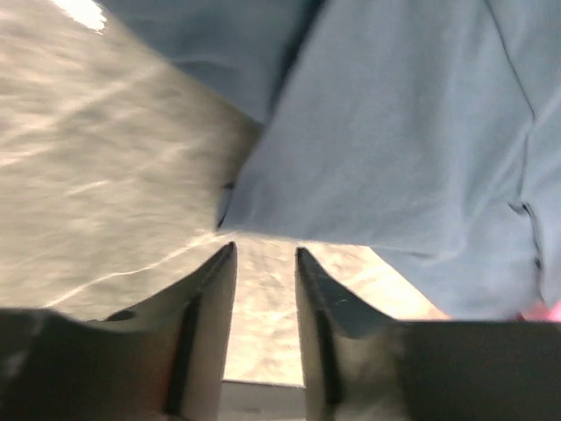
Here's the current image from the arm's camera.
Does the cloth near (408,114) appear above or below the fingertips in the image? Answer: The cloth near (408,114) appears above the fingertips in the image.
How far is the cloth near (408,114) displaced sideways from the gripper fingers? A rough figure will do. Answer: 72 millimeters right.
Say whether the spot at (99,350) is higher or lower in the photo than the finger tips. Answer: The spot at (99,350) is lower in the photo.
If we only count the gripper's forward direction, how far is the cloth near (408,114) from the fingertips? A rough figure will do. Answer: That'd be 72 millimeters.
